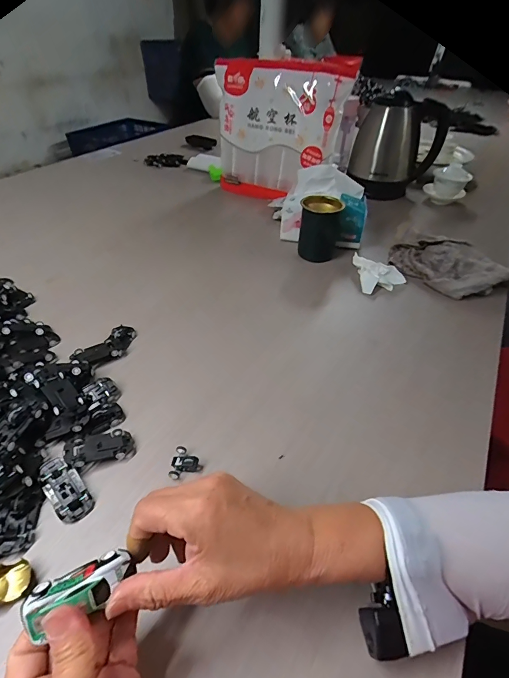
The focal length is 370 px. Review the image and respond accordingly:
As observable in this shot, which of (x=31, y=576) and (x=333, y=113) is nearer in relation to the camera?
(x=31, y=576)

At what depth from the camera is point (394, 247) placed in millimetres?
713

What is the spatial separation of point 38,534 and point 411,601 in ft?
1.023

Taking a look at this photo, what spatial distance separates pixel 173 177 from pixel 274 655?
109.3cm

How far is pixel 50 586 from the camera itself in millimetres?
225

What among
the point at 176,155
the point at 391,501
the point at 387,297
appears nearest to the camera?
the point at 391,501

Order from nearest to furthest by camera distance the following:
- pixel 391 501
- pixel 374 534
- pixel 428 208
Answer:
pixel 374 534, pixel 391 501, pixel 428 208

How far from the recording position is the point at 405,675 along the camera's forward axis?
261 millimetres

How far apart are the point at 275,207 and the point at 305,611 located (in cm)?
74.8

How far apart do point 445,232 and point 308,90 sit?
44.3cm

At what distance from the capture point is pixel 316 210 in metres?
0.667

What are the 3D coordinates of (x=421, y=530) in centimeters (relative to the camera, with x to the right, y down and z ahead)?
(11.9, 13.7, 26.4)

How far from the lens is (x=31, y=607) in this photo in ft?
0.704

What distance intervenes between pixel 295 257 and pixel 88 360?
1.380 feet

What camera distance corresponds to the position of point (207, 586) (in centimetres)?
23.2

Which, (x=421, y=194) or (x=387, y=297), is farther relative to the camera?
(x=421, y=194)

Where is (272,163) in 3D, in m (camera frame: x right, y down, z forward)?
(0.043, -0.422, 0.887)

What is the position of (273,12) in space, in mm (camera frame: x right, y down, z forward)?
(39, -674, 760)

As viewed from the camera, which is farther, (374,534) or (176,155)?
(176,155)

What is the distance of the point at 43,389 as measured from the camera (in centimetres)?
39.4

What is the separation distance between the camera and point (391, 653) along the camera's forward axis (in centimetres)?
25.4

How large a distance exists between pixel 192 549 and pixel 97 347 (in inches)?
13.06

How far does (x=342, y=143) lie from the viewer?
42.43 inches
